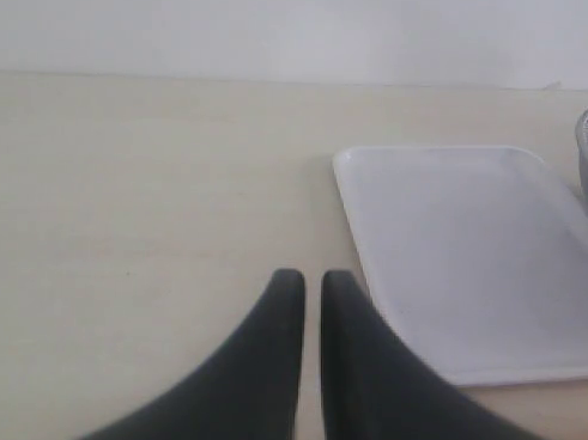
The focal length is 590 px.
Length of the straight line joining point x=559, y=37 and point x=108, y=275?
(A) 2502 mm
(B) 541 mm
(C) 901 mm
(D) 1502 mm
B
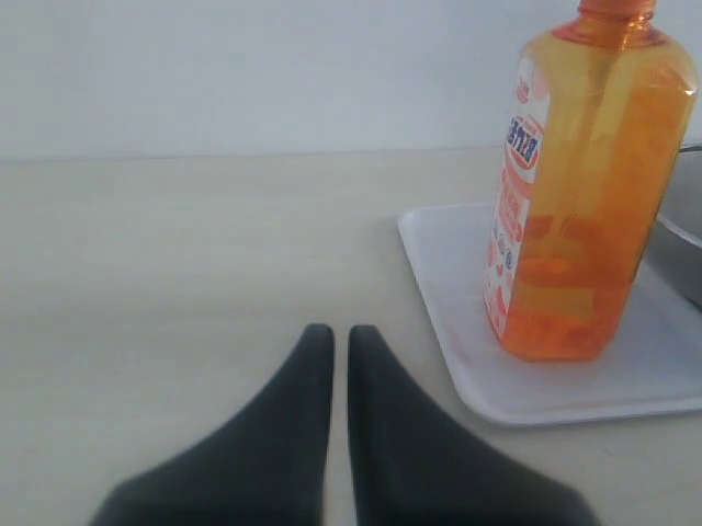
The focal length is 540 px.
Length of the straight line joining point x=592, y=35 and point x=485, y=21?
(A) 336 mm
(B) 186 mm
A
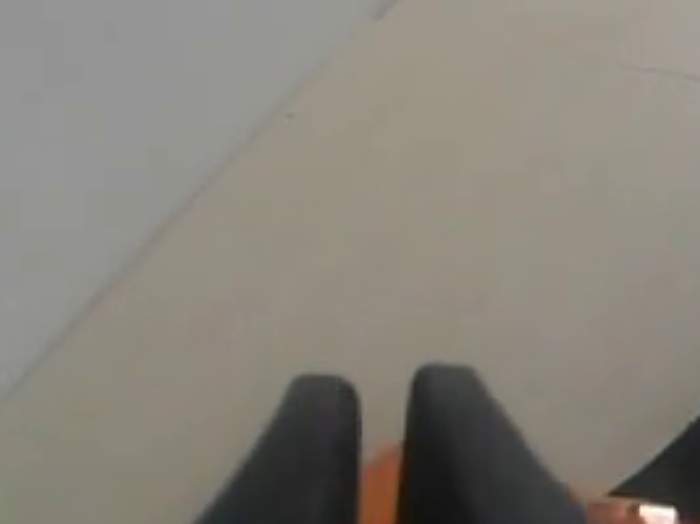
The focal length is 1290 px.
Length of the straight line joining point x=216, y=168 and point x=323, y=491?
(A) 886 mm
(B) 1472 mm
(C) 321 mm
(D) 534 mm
D
